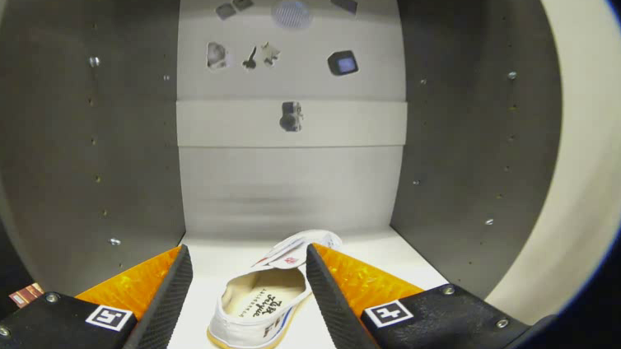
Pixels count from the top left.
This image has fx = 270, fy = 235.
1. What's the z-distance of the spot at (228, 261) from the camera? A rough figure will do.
Around 33 centimeters.
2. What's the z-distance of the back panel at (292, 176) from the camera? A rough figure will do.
Around 39 centimeters.
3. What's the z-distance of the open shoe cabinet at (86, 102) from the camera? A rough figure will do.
Around 12 centimeters.
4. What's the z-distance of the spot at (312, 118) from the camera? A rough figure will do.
Around 37 centimeters.
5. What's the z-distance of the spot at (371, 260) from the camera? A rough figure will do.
Around 35 centimeters.
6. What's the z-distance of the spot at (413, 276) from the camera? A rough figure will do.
Around 31 centimeters.
